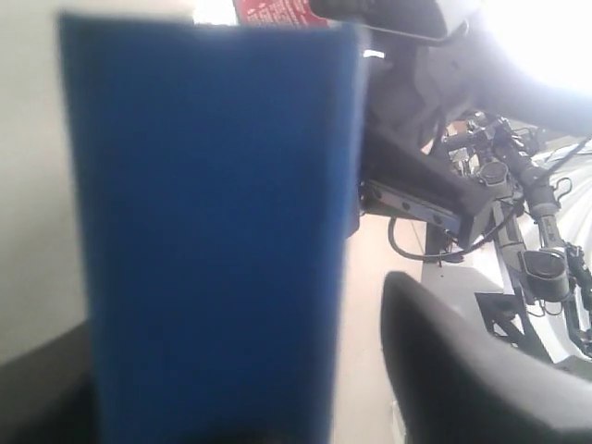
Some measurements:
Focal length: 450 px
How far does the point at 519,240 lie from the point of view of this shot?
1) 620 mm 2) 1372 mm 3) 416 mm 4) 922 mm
4
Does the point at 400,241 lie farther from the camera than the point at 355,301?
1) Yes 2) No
1
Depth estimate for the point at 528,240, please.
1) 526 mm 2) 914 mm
2
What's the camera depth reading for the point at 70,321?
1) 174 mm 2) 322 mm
1
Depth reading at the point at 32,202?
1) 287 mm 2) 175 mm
2
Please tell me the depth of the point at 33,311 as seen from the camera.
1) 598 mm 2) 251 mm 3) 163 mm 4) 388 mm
3
